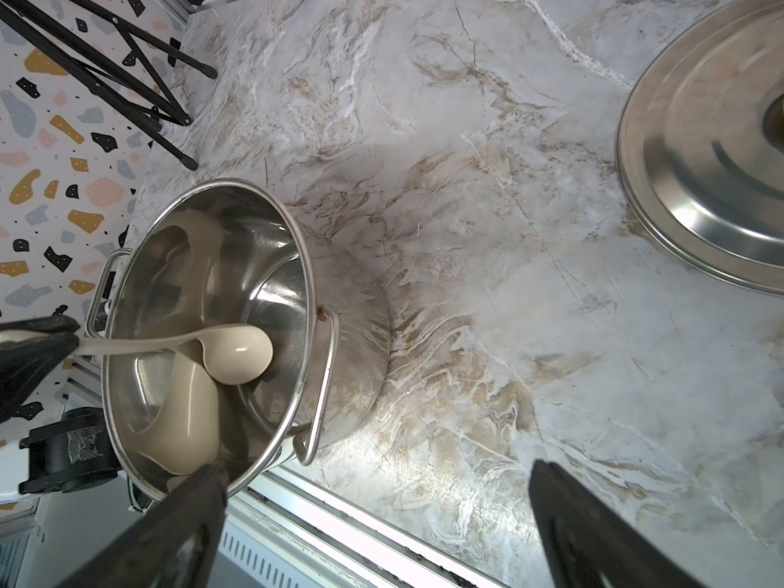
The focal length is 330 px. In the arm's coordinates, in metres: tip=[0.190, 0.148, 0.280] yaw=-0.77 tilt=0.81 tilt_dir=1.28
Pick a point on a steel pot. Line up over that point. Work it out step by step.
Steel pot: pixel (279, 280)
Spot straight below the gripper: (498, 407)
Error right in the image ≈ -0.275 m
Error up in the image ≈ 0.146 m
Image right, in the arm's axes = (cos(yaw), sin(yaw)) = (cos(-0.77), sin(-0.77)) = (0.718, -0.696)
Image up, in the arm's axes = (-sin(yaw), cos(yaw)) = (0.696, 0.718)
Move = error right * image right + error up * image up = -0.275 * (0.718, -0.696) + 0.146 * (0.696, 0.718) = (-0.096, 0.296) m
Goal = tip + move = (0.190, 0.148) + (-0.096, 0.296) = (0.094, 0.444) m
Distance to move = sqrt((-0.096)^2 + 0.296^2) = 0.311 m
Lined up already (within 0.02 m)? 0.311 >= 0.02, so no
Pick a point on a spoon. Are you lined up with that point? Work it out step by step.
Spoon: pixel (237, 346)
Spot straight below the gripper: (498, 407)
Error right in the image ≈ -0.281 m
Error up in the image ≈ 0.057 m
Image right, in the arm's axes = (cos(yaw), sin(yaw)) = (cos(-0.77), sin(-0.77)) = (0.718, -0.696)
Image up, in the arm's axes = (-sin(yaw), cos(yaw)) = (0.696, 0.718)
Move = error right * image right + error up * image up = -0.281 * (0.718, -0.696) + 0.057 * (0.696, 0.718) = (-0.162, 0.237) m
Goal = tip + move = (0.190, 0.148) + (-0.162, 0.237) = (0.028, 0.385) m
Distance to move = sqrt((-0.162)^2 + 0.237^2) = 0.287 m
Lined up (within 0.02 m)? 0.287 >= 0.02, so no
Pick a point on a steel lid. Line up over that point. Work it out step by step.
Steel lid: pixel (740, 154)
Spot straight below the gripper: (498, 407)
Error right in the image ≈ 0.207 m
Error up in the image ≈ 0.198 m
Image right, in the arm's axes = (cos(yaw), sin(yaw)) = (cos(-0.77), sin(-0.77)) = (0.718, -0.696)
Image up, in the arm's axes = (-sin(yaw), cos(yaw)) = (0.696, 0.718)
Move = error right * image right + error up * image up = 0.207 * (0.718, -0.696) + 0.198 * (0.696, 0.718) = (0.286, -0.002) m
Goal = tip + move = (0.190, 0.148) + (0.286, -0.002) = (0.476, 0.146) m
Distance to move = sqrt(0.286^2 + (-0.002)^2) = 0.286 m
Lined up already (within 0.02 m)? 0.286 >= 0.02, so no
